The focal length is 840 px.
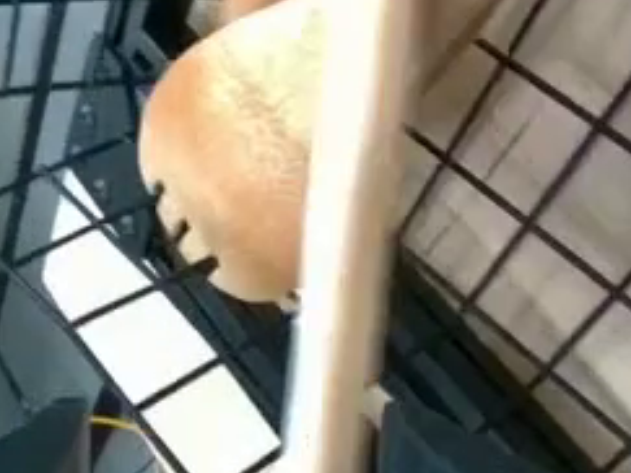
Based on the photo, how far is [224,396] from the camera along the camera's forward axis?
32.2 centimetres

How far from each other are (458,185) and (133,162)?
0.393 feet

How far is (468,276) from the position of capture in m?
0.226

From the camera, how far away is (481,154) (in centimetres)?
21.7

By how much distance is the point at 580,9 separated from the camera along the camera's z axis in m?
0.194

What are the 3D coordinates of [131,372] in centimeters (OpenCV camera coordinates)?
(-8.2, 6.1, 36.5)

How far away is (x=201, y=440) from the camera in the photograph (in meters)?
0.342

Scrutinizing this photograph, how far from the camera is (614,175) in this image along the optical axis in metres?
0.195

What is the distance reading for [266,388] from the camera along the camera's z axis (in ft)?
0.858

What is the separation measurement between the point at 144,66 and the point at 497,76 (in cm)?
12.0

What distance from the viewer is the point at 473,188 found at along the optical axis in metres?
0.221

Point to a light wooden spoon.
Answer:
(232, 141)

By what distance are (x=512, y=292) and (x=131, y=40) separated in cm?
14.5

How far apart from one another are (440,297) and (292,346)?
0.048 m

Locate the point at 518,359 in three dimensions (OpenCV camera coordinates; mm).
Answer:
(49, 31, 220)
